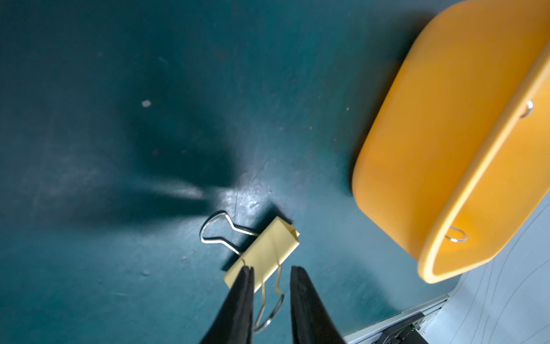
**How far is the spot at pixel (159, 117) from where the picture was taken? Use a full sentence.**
In this image, the depth of the spot at pixel (159, 117) is roughly 0.078 m.

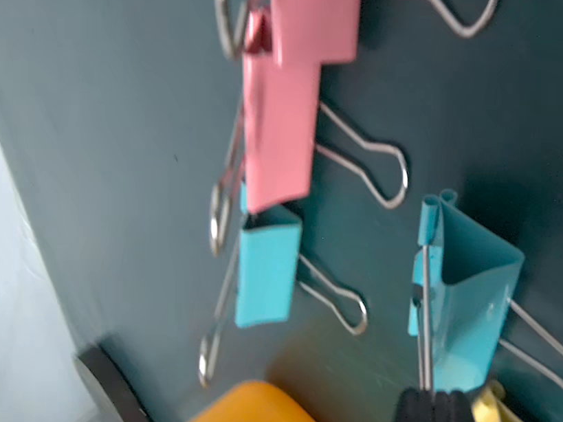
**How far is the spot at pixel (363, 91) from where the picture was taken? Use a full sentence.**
In this image, the depth of the spot at pixel (363, 91) is roughly 0.123 m.

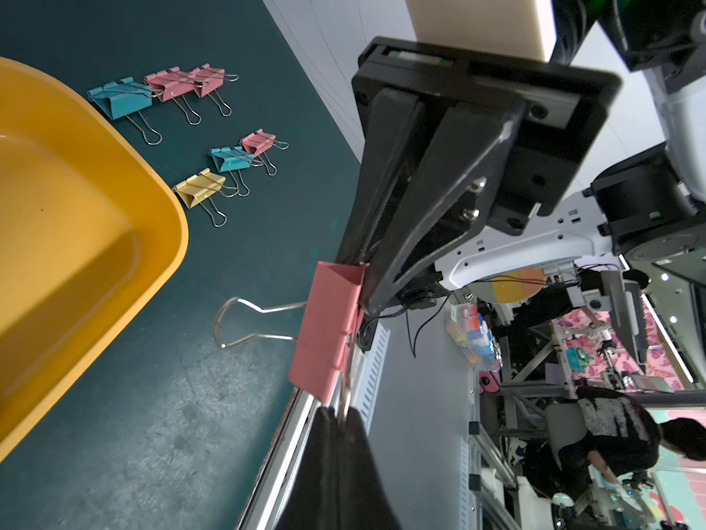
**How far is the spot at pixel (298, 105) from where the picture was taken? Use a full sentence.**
In this image, the depth of the spot at pixel (298, 105) is roughly 0.528 m.

